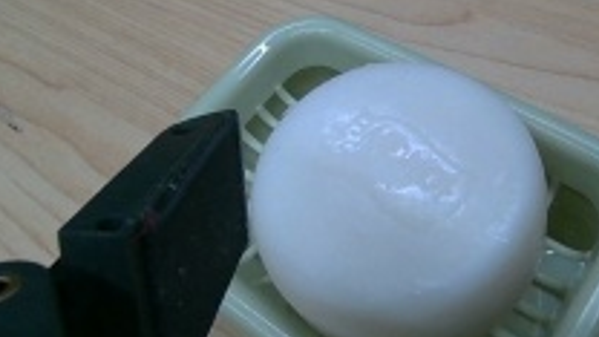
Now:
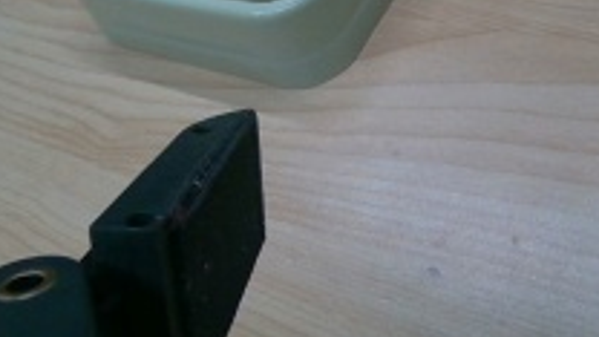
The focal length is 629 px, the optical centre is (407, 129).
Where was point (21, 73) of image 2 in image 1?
hidden
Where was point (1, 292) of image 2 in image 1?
on the gripper
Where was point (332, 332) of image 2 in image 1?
out of view
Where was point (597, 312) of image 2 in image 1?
out of view
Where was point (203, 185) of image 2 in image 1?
on the gripper
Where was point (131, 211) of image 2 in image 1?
on the gripper
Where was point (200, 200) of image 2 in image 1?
on the gripper
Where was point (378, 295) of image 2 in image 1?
out of view
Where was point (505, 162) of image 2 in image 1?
out of view
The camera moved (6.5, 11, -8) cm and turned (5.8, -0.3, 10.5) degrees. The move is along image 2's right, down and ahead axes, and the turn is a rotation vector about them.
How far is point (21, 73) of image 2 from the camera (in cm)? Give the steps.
Match in image 1: hidden, so can't triangulate
Estimated depth: about 26.0 cm
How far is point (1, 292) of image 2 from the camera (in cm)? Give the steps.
Match in image 1: it moves with the camera, so can't triangulate
Estimated depth: about 6.3 cm
